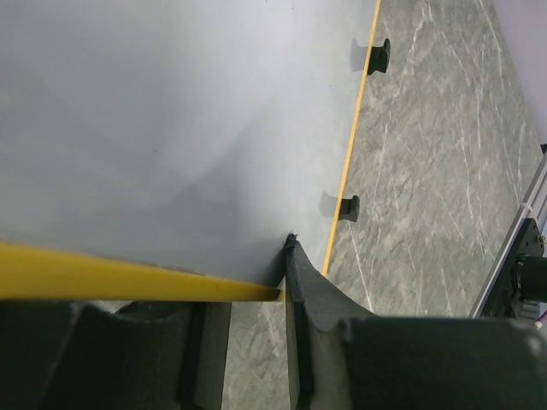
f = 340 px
Query: Which sits closer to the camera, the board at (171,128) or pixel (283,321), in this frame?
Result: The board at (171,128)
Query: is the worktop at (427,171) further away than 160 millimetres from cam
True or false?
Result: True
Query: How distant is the worktop at (427,171) from the board at (171,128), in millimeters? No need to be exact. Spell it out.
Result: Three hundred fifty-seven millimetres
Query: the camera and pixel (217,96) less than 200 millimetres apart? True or false?
Result: True
